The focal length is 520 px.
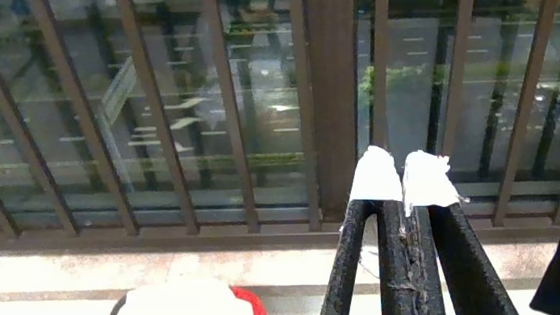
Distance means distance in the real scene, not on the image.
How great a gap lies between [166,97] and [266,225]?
0.339 meters

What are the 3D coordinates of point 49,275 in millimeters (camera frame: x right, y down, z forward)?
(-471, 247, 1161)

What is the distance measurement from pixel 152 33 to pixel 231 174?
0.317 metres

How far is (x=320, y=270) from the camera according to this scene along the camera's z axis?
1.068m

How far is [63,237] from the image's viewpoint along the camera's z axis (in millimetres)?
1178

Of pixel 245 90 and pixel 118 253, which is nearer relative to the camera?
pixel 245 90

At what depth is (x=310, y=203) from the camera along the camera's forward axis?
3.439 feet

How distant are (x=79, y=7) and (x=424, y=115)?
57.1cm

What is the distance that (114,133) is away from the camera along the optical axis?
101.5 centimetres

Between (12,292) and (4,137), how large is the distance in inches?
13.03

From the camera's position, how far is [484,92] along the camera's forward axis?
2.823ft

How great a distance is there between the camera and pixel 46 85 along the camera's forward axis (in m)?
0.956

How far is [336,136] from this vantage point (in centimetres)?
95.0

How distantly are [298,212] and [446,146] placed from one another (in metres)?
0.334

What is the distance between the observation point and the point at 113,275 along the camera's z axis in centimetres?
113.5

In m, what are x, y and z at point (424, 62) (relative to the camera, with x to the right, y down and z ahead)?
(0.235, -0.154, 0.837)

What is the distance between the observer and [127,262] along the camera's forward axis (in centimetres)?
115.3

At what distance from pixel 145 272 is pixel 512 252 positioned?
0.757 meters

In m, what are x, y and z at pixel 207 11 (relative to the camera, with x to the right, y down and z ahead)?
(-0.103, -0.217, 0.822)

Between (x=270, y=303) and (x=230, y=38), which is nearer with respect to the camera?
(x=230, y=38)
